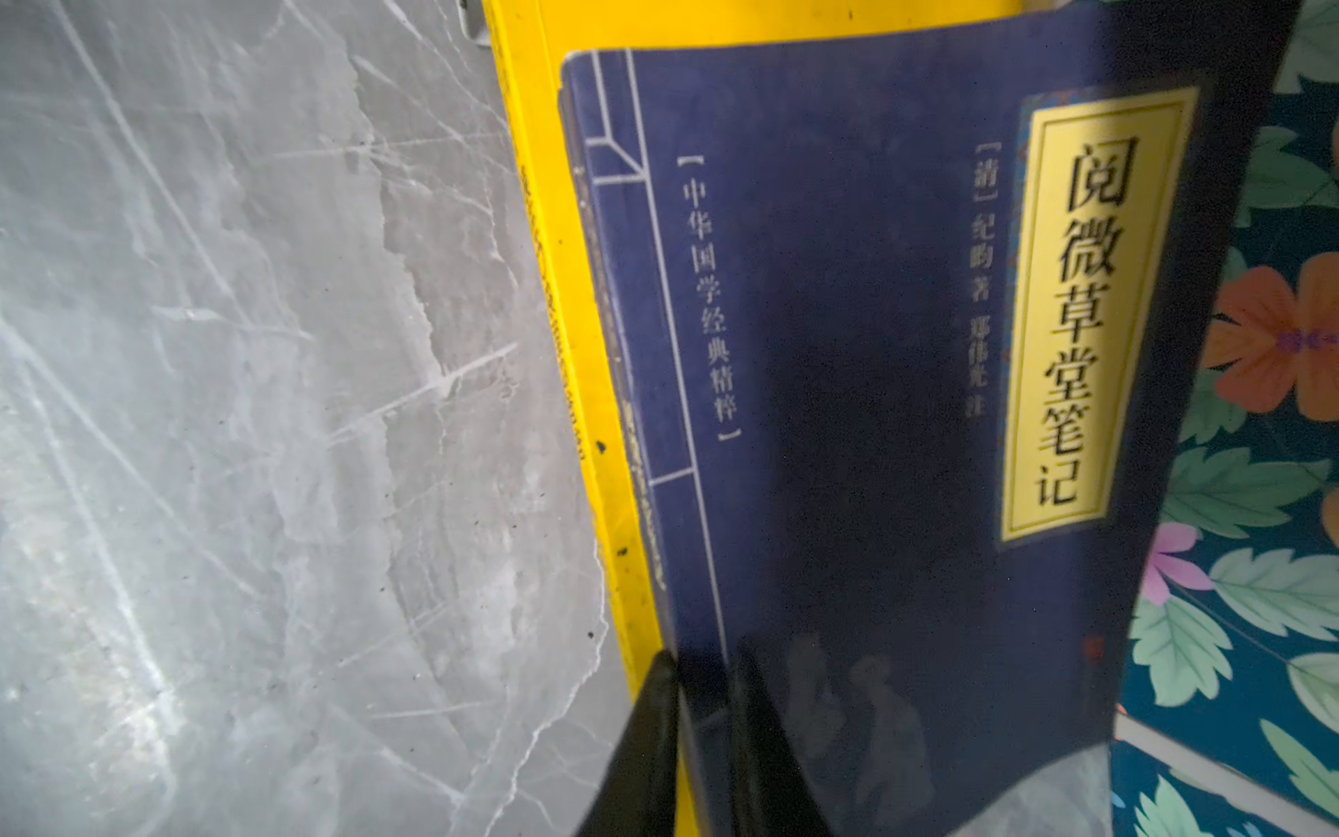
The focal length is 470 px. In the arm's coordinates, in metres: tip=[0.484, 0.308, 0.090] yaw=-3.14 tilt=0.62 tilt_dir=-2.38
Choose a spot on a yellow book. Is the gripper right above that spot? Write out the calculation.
Yellow book: pixel (565, 289)
Going straight down, the gripper lands at: (692, 674)
Offset right in the picture ≈ -0.023 m
Offset up in the picture ≈ 0.072 m
Picture right, in the arm's axes = (cos(yaw), sin(yaw)) = (cos(-3.14), sin(-3.14)) = (-1.000, -0.002)
Picture up, in the arm's axes = (-sin(yaw), cos(yaw)) = (0.002, -1.000)
Move = offset right × picture right + offset up × picture up = -0.023 × (-1.000, -0.002) + 0.072 × (0.002, -1.000) = (0.023, -0.072) m
Target = tip + move = (0.484, 0.308) + (0.023, -0.072) = (0.507, 0.236) m
Distance to move = √(0.023² + (-0.072)²) = 0.076 m
Lined up (within 0.02 m)? 0.076 ≥ 0.02, so no
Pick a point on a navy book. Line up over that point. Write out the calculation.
Navy book: pixel (870, 361)
Going straight down, the gripper lands at: (692, 674)
Offset right in the picture ≈ 0.032 m
Offset up in the picture ≈ 0.060 m
Picture right, in the arm's axes = (cos(yaw), sin(yaw)) = (cos(-3.14), sin(-3.14)) = (-1.000, -0.002)
Picture up, in the arm's axes = (-sin(yaw), cos(yaw)) = (0.002, -1.000)
Move = offset right × picture right + offset up × picture up = 0.032 × (-1.000, -0.002) + 0.060 × (0.002, -1.000) = (-0.032, -0.060) m
Target = tip + move = (0.484, 0.308) + (-0.032, -0.060) = (0.452, 0.248) m
Distance to move = √((-0.032)² + (-0.060)²) = 0.068 m
Already lined up (within 0.02 m)? 0.068 ≥ 0.02, so no
